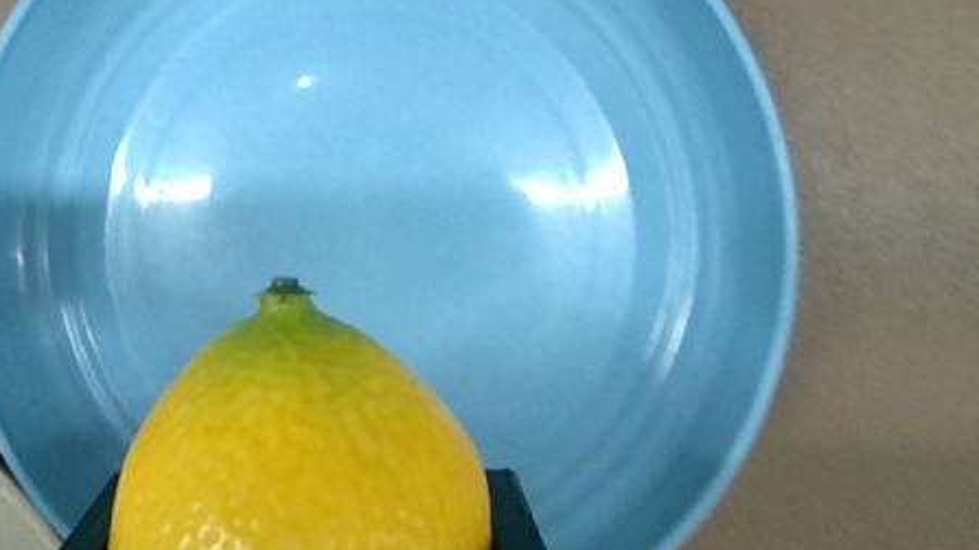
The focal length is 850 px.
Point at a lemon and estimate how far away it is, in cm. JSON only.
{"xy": [301, 540], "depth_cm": 10.5}
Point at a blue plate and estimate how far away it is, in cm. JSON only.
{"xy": [377, 58], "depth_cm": 21.8}
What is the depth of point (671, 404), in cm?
19.5
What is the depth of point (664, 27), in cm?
19.5
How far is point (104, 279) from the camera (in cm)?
22.4
